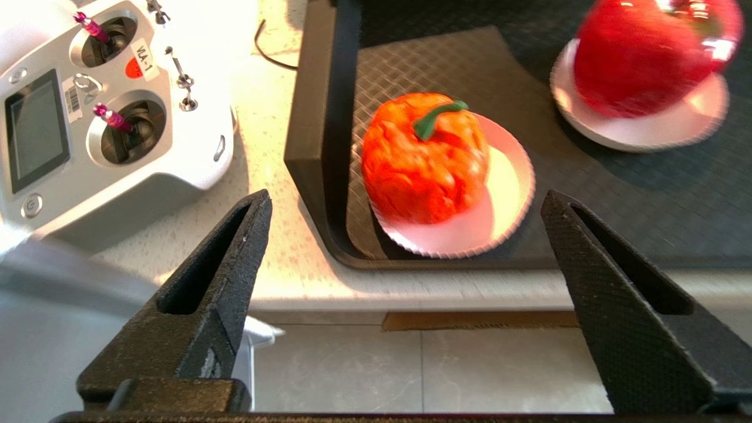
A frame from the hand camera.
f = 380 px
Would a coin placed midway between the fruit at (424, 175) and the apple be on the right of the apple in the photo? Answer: No.
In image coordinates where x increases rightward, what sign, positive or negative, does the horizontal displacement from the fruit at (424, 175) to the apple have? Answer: Positive.
